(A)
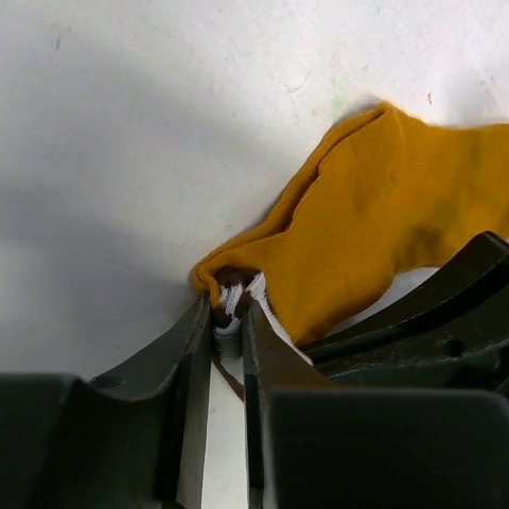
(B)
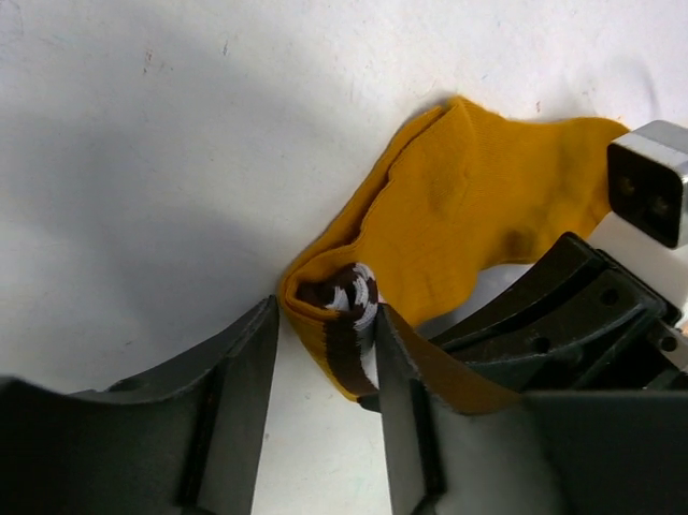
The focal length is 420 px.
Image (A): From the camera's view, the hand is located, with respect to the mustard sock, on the left.
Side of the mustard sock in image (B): right.
